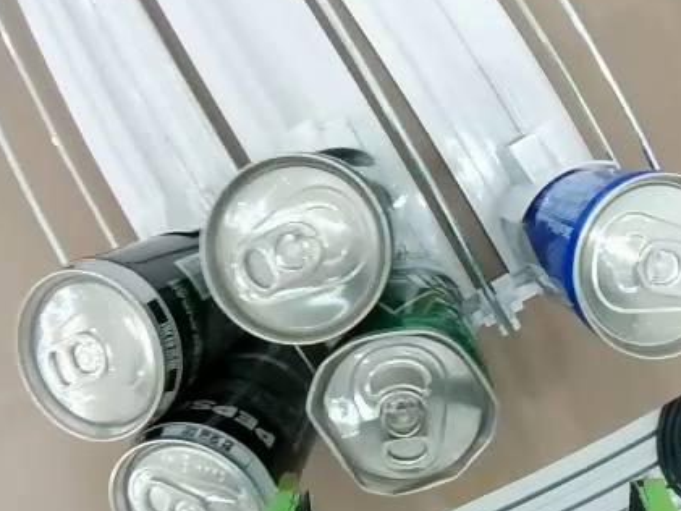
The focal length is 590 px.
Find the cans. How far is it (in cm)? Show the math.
Pixel: (296, 248)
Endpoints: (286, 155), (307, 343)
Apparent size = √((307 − 286)² + (343 − 155)²) = 189 px
True size ≈ 5.0 cm
Depth = focal length × true size ÷ apparent size = 590 × 5.0 ÷ 189 = 15.6 cm
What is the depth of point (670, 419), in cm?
44.9
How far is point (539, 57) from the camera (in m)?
0.263
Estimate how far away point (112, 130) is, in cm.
27.8
